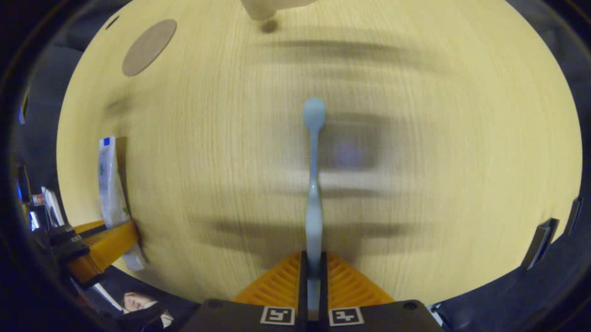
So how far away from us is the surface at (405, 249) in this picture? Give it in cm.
About 13.0 cm
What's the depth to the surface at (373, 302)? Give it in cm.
About 6.8 cm
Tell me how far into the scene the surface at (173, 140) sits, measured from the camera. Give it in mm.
About 152 mm
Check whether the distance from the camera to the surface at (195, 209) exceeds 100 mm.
Yep
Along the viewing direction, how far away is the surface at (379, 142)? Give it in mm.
About 130 mm
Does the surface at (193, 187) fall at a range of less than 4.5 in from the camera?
Nope
